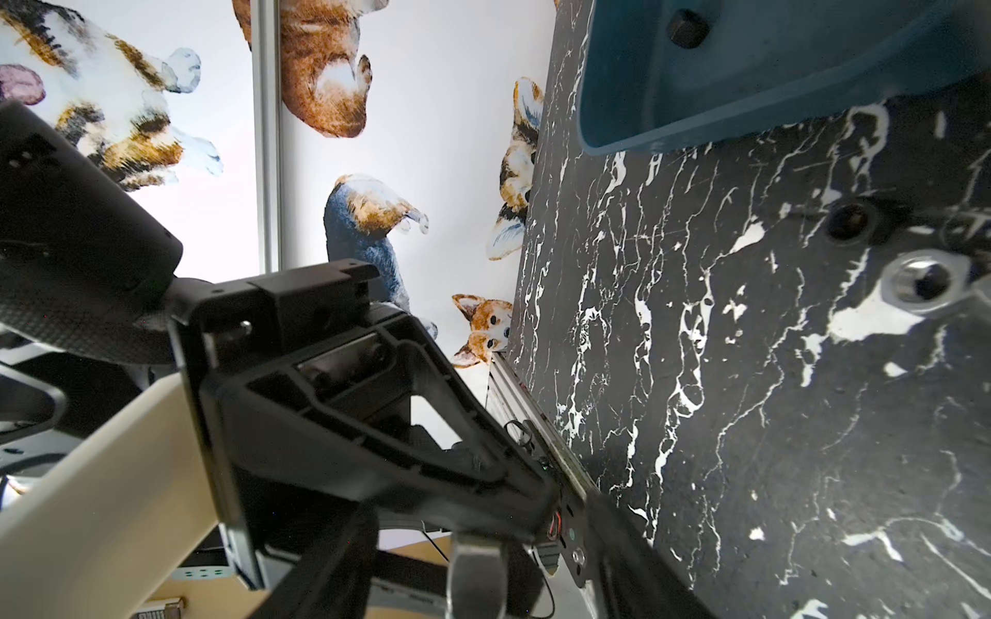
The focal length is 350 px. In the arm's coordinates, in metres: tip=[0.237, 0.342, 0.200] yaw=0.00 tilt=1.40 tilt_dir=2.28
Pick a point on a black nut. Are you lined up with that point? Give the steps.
Black nut: at (853, 222)
Where the gripper would land if it went straight down: (483, 511)
Gap right in the image ≈ 0.017 m
Gap up in the image ≈ 0.112 m
Image right, in the arm's axes = (cos(yaw), sin(yaw)) = (cos(0.00), sin(0.00)) = (1.000, 0.000)
Image up, in the arm's axes = (-sin(yaw), cos(yaw)) = (0.000, 1.000)
Move = gap right * image right + gap up * image up = 0.017 * (1.000, 0.000) + 0.112 * (0.000, 1.000) = (0.017, 0.112) m
New position = tip + move = (0.237, 0.342) + (0.017, 0.112) = (0.254, 0.454) m
Length of the move = sqrt(0.017^2 + 0.112^2) = 0.113 m
Lined up (within 0.02 m)? 0.113 >= 0.02, so no
